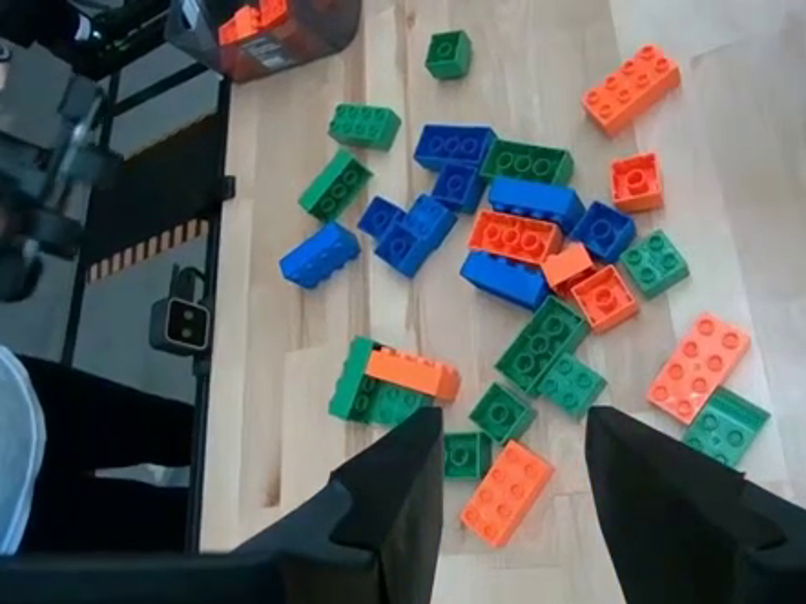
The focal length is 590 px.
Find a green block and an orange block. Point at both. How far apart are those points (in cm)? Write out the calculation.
Green block: pixel (655, 267), depth: about 38.4 cm
Orange block: pixel (509, 489), depth: about 38.6 cm
Difference in the image plane: about 17.3 cm
Depth difference = 38.6 - 38.4 = 0.2 cm
Total distance = sqrt(difference in the image plane^2 + depth difference^2) = sqrt(17.3^2 + 0.2^2) = 17.3 cm
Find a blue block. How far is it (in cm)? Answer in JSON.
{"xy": [502, 276], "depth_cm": 41.6}
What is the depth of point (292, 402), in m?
0.51
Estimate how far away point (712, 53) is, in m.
0.42
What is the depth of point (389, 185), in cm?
52.6
